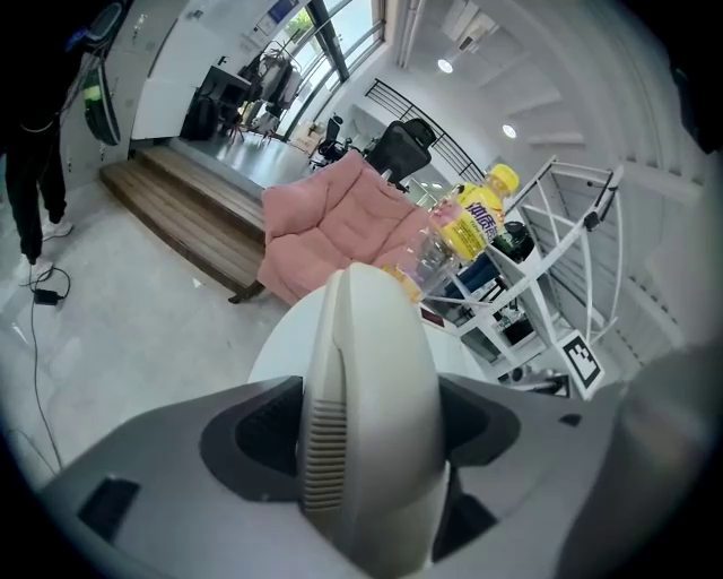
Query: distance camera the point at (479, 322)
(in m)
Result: 0.88 m.
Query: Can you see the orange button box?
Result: No.
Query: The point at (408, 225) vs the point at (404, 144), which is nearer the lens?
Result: The point at (408, 225).
